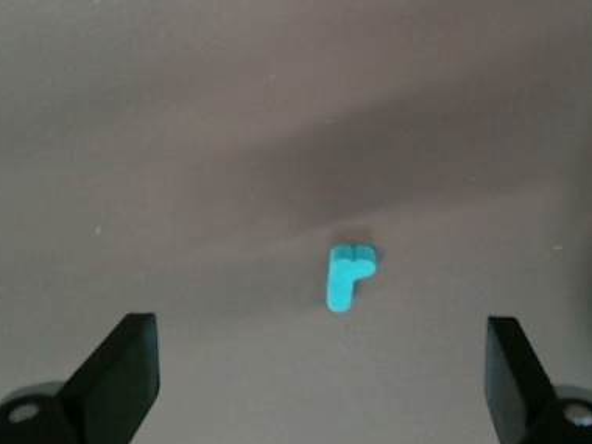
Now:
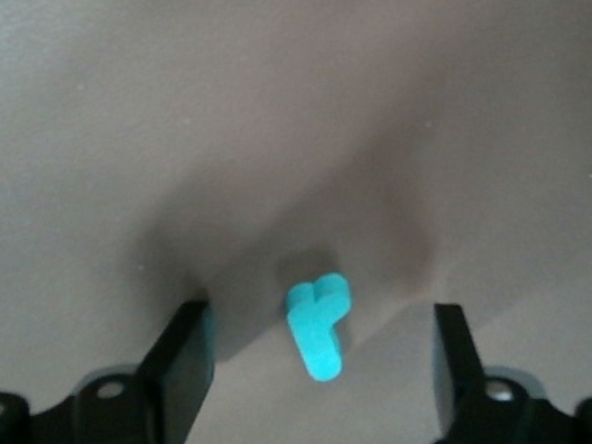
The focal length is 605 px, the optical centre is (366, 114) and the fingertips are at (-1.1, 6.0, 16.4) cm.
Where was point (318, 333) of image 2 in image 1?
[344, 280]
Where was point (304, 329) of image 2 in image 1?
[337, 274]
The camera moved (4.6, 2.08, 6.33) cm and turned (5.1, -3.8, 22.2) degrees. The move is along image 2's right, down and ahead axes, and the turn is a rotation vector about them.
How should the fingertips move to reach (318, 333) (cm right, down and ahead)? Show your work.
Same point in image 1: (344, 280)
Lens distortion: small
Without the rotation = (344, 280) rotated by (-5.1, 3.8, -22.2) degrees = (460, 327)
Shift in x = 460 − 318 = 142 px
Pixels from centre = 460 − 366 = 94 px
Depth = (focal length × move right − pixels from centre × move ahead) / shift = (605 × 4.6 − 94 × 6.33) / 142 = (2783 − 595.02) / 142 = 2187.98 / 142 = 15.4 cm
Right of the camera = (x − centre x) × depth / focal length = (318 − 366) × 15.4 / 605 = -1.2 cm
Down from the camera = (y − centre y) × depth / focal length = (333 − 114) × 15.4 / 605 = 5.6 cm
From the fingertips = (right, down, depth) − fingertips = (-1.2, 5.6, 15.4) − (-1.1, 6.0, 16.4) = (-0.1, -0.4, -1.0) cm
If I closed now, would that point be between the fingertips? yes
